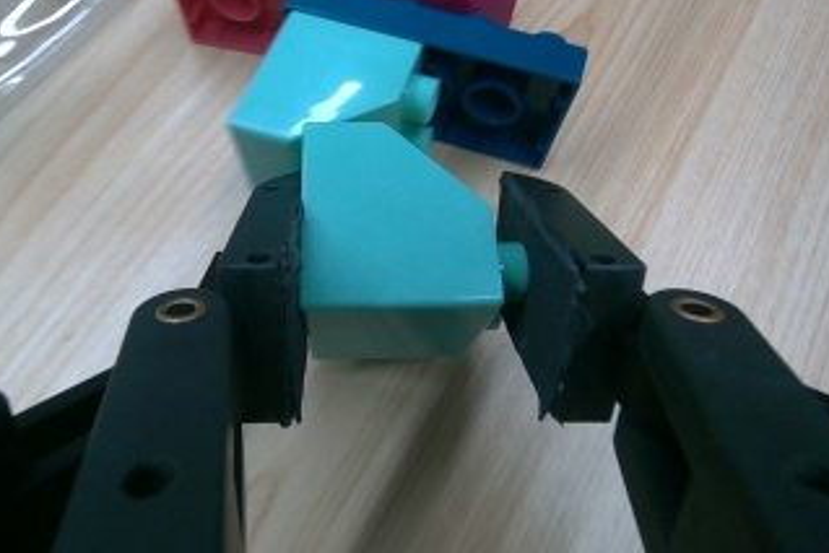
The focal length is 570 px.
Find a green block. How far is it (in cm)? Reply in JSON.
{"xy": [401, 284], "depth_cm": 8.3}
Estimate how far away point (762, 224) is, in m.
0.131
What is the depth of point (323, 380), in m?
0.116
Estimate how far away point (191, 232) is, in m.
0.131
